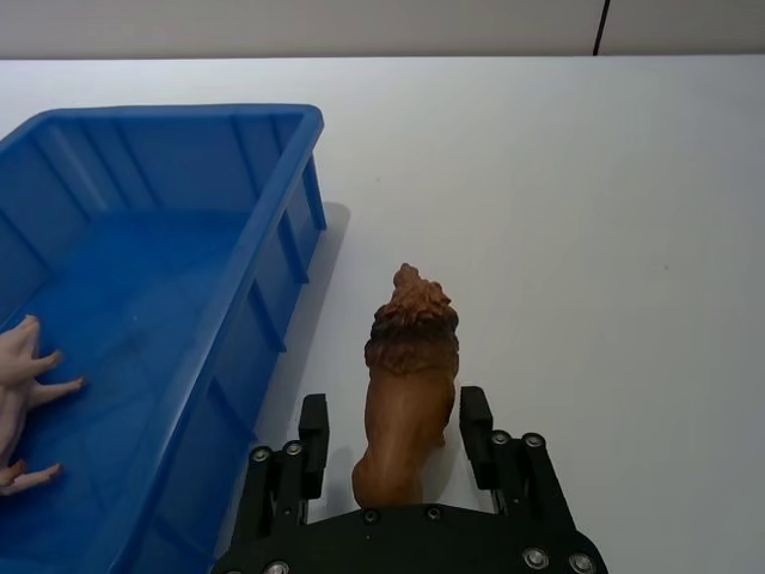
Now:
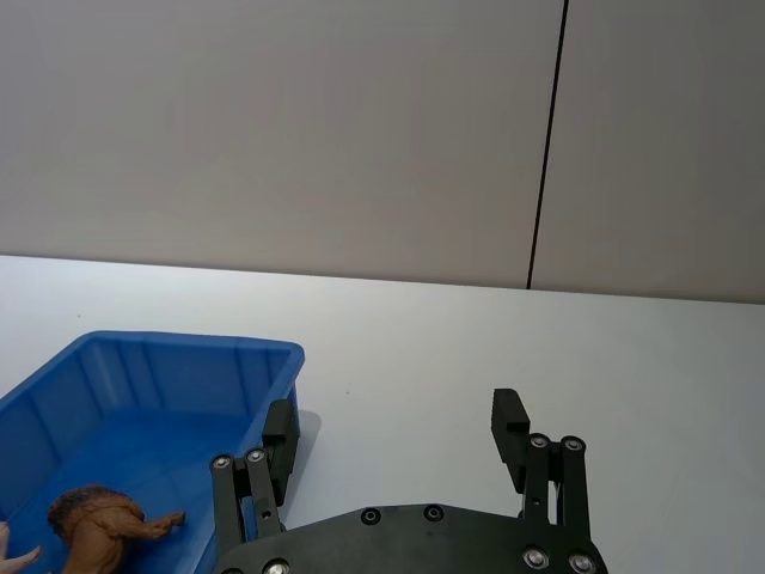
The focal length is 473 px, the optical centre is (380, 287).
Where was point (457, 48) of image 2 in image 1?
out of view
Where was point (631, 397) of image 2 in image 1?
[737, 168]
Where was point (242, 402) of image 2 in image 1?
[251, 193]
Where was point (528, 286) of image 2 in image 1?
[596, 52]
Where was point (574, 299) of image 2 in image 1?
[655, 62]
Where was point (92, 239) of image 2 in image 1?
[47, 31]
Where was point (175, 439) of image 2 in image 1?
[177, 240]
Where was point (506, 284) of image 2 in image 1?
[566, 50]
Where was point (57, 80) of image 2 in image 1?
out of view
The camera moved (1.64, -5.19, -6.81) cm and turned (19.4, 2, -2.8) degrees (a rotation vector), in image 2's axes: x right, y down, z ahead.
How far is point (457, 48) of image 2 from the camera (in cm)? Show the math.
Same point in image 1: out of view, so can't triangulate
Estimated depth ≈ 46.7 cm
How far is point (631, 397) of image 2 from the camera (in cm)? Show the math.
Same point in image 1: (737, 168)
Lens distortion: small
Corrected for the turn = (737, 168) rotated by (-19.4, -2, 2.8) degrees = (706, 348)
Parallax in x = 706 − 631 = 75 px
Pixels from centre = 706 − 380 = 326 px
Depth = (focal length × move right − pixels from centre × move ahead) / parallax = (473 × 1.64 − 326 × (-6.81)) / 75 = (775.72 − (-2220.06)) / 75 = 2995.78 / 75 = 39.9 cm
